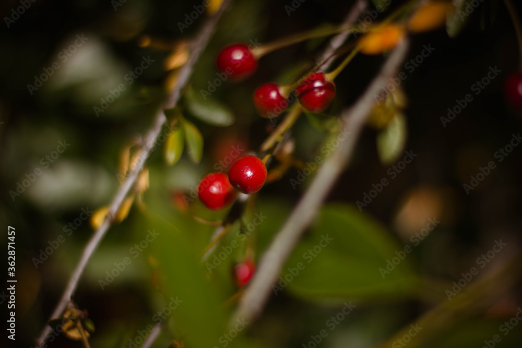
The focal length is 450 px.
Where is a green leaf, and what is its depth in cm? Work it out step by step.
Position in the image: (348, 260)
Endpoints: (293, 253), (411, 267)
Size in the image = √((411 - 293)² + (267 - 253)²) = 119 px
Physical size ≈ 2.9 cm
Distance from the camera = focal length · physical size / size in the image = 450 · 2.9 / 119 = 11.0 cm
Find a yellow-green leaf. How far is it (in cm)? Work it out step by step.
Position in the image: (392, 140)
Endpoints: (384, 164), (401, 114)
Size in the image = √((401 - 384)² + (164 - 114)²) = 53 px
Physical size ≈ 1.4 cm
Distance from the camera = focal length · physical size / size in the image = 450 · 1.4 / 53 = 11.9 cm
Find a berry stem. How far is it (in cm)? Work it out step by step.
Position in the image: (301, 38)
Endpoints: (252, 51), (364, 31)
Size in the image = √((364 - 252)² + (51 - 31)²) = 114 px
Physical size ≈ 2.6 cm
Distance from the camera = focal length · physical size / size in the image = 450 · 2.6 / 114 = 10.3 cm
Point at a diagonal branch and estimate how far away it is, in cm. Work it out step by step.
Position in the image: (313, 195)
Endpoints: (232, 322), (405, 38)
Size in the image = √((405 - 232)² + (322 - 38)²) = 333 px
Physical size ≈ 9.1 cm
Distance from the camera = focal length · physical size / size in the image = 450 · 9.1 / 333 = 12.3 cm
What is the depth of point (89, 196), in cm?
14.4
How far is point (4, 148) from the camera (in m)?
0.145
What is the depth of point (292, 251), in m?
0.124
